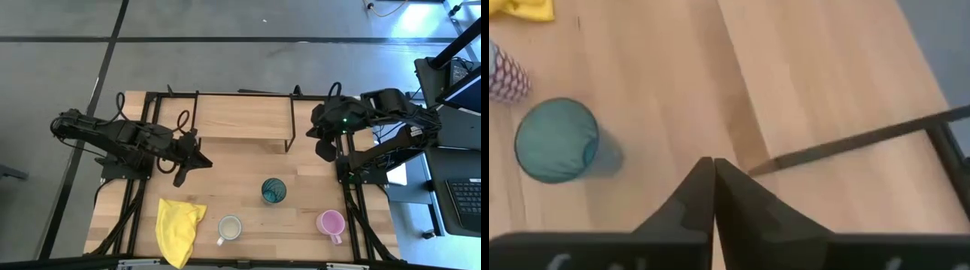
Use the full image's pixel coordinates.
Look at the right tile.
The forward distance from the fingertips along the gripper's axis to the teal cup seen at [559, 140] is 18.2 centimeters.
The TCP must translate sideways to align with the teal cup seen at [559, 140], by 14.3 centimeters left.
